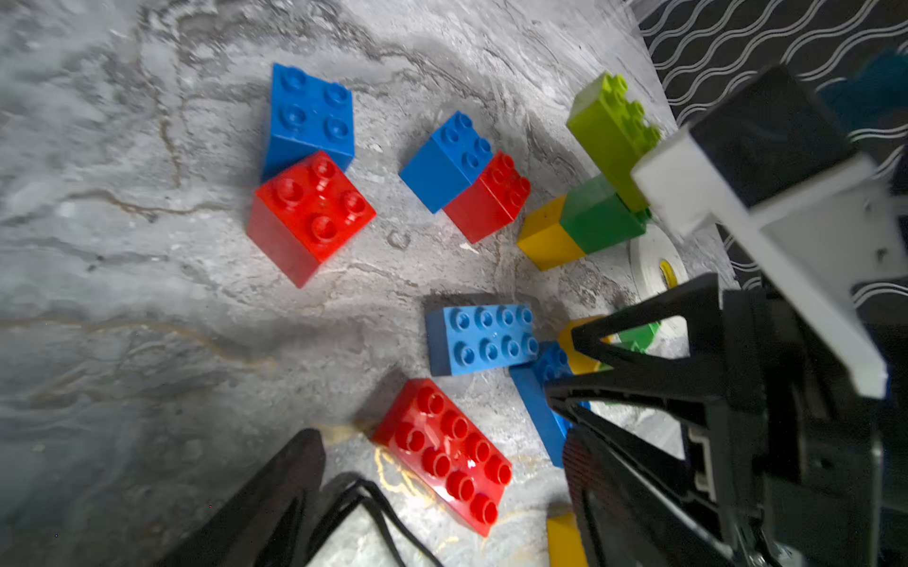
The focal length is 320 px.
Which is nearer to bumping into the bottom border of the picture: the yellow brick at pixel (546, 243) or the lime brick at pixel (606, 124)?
the yellow brick
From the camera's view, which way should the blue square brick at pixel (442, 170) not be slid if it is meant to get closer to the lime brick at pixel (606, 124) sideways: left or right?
left
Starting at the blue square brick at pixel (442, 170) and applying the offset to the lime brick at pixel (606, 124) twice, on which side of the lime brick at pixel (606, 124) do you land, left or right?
right
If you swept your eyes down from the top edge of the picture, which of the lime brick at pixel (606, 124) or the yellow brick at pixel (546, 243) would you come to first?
the lime brick
